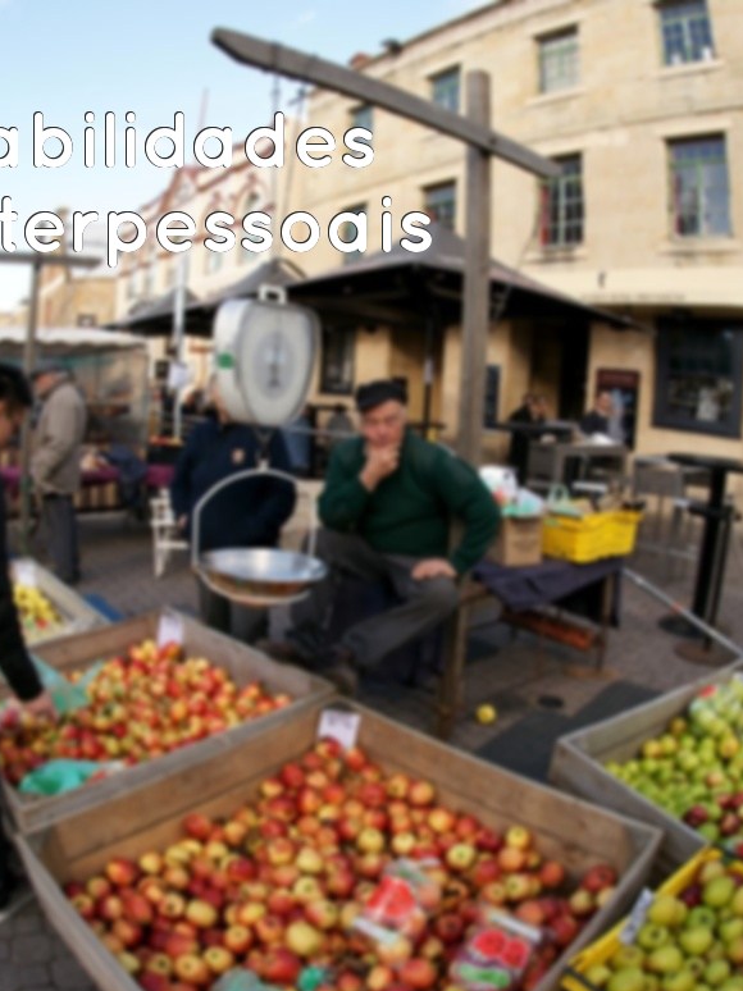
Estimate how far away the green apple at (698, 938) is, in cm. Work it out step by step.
Opposite edges: (678, 940), (713, 940)
Actual size ≈ 9.9 cm
Size in pixels = 713 - 678 = 35 px
Focal length ≈ 780 px
Distance = focal length × actual size / size in pixels = 780 × 9.9 / 35 = 220.6 cm
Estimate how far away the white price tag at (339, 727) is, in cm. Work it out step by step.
Opposite edges: (318, 723), (358, 732)
Actual size ≈ 18.1 cm
Size in pixels = √((358 - 318)² + (732 - 723)²) = 41 px
Distance = focal length × actual size / size in pixels = 780 × 18.1 / 41 = 344.3 cm
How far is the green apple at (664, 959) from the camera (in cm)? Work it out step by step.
Opposite edges: (647, 959), (683, 959)
Actual size ≈ 10.0 cm
Size in pixels = 683 - 647 = 36 px
Distance = focal length × actual size / size in pixels = 780 × 10.0 / 36 = 216.7 cm
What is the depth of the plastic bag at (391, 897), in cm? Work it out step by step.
Opposite edges: (430, 858), (376, 943)
Actual size ≈ 32.4 cm
Size in pixels = √((430 - 376)² + (943 - 858)²) = 101 px
Distance = focal length × actual size / size in pixels = 780 × 32.4 / 101 = 250.2 cm
